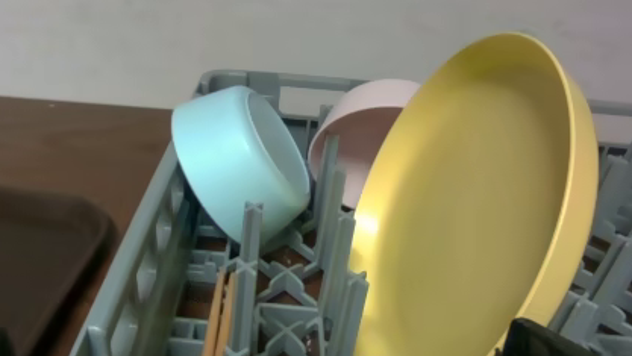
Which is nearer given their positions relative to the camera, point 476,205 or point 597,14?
point 476,205

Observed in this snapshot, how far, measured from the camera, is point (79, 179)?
1.427 feet

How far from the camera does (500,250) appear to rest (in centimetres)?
22.5

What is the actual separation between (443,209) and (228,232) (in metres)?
0.127

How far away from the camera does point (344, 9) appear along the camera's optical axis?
0.559 metres

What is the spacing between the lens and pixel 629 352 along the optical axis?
0.338 metres

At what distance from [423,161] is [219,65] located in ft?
1.126

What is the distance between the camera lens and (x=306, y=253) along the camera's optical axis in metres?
0.375

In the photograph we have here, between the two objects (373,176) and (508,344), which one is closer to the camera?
(508,344)

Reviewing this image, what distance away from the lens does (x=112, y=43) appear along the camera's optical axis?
0.551 metres

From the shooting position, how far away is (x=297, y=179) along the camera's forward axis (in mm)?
339

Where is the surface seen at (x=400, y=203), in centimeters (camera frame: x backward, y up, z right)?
(-31.9, -1.6, 5.2)

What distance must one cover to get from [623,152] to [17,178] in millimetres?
575

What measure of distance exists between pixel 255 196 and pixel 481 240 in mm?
130

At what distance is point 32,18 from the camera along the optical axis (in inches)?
20.88

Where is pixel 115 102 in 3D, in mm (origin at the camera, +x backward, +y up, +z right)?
(-587, 95, -249)

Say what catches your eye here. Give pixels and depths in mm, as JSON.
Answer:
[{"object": "plate", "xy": [481, 218], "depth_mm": 249}]

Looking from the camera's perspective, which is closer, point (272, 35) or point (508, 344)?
point (508, 344)
